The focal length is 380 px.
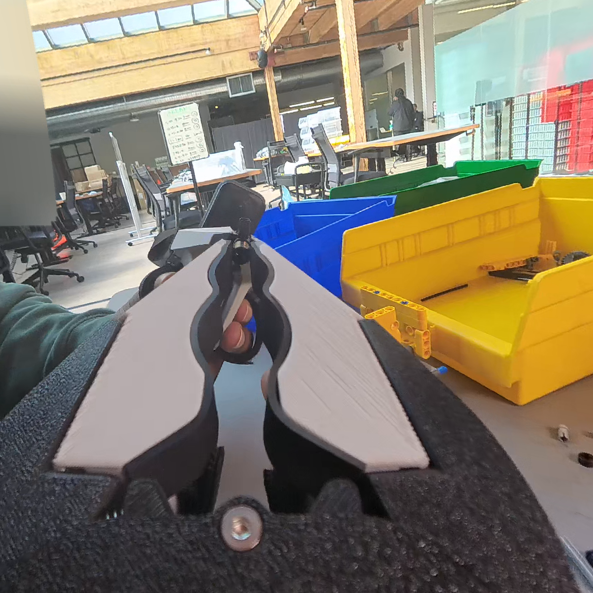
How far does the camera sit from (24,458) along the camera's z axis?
5.9cm

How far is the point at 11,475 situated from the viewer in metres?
0.06

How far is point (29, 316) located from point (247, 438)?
238 mm

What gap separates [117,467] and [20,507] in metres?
0.01

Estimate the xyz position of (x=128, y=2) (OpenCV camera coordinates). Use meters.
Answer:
(-1.971, -3.403, 4.015)

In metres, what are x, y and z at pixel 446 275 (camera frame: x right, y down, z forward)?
(0.171, -0.027, 0.482)

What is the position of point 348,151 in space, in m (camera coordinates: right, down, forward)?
(0.455, -1.425, 3.757)

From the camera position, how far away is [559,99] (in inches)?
177.31

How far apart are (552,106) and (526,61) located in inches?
22.94

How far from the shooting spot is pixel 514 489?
0.07 m

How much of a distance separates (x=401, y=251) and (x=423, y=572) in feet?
1.39

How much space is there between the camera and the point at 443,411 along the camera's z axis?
7.8cm

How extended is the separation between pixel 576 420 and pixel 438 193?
0.42 m

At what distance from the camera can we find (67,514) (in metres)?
0.05

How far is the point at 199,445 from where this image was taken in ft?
0.23

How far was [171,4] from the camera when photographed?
4.25 m

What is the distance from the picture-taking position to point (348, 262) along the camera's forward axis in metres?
0.43
